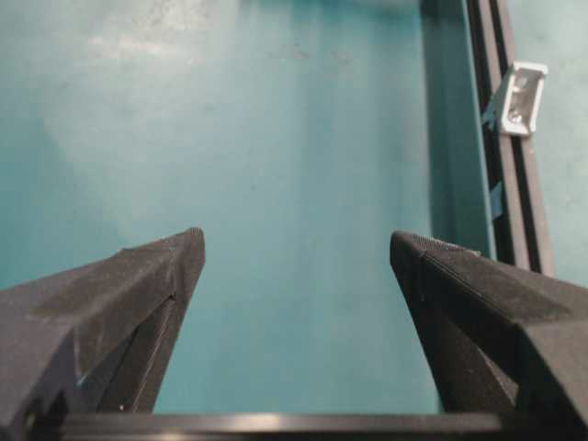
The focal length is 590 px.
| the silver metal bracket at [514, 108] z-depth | 32.5 cm |
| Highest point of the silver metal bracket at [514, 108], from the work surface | 6.4 cm |
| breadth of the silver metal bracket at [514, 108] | 2.3 cm |
